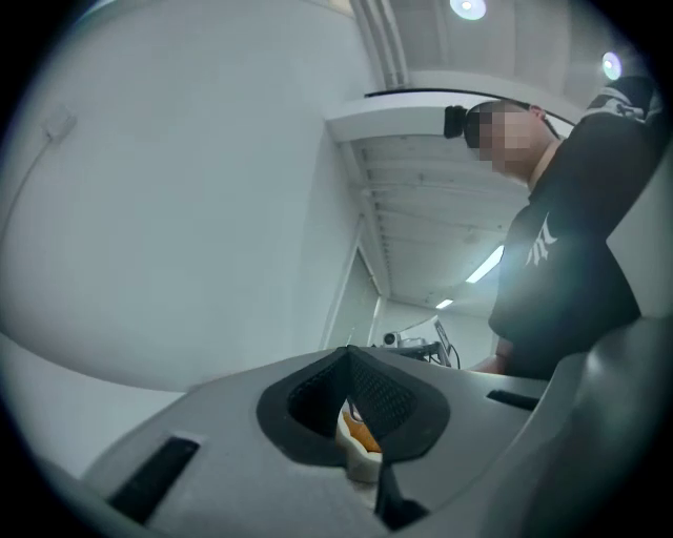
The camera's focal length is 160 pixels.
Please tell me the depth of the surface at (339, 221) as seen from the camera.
The depth is 152 centimetres.
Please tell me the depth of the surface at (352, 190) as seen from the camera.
The depth is 170 centimetres.
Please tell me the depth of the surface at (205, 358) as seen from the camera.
The depth is 52 centimetres.
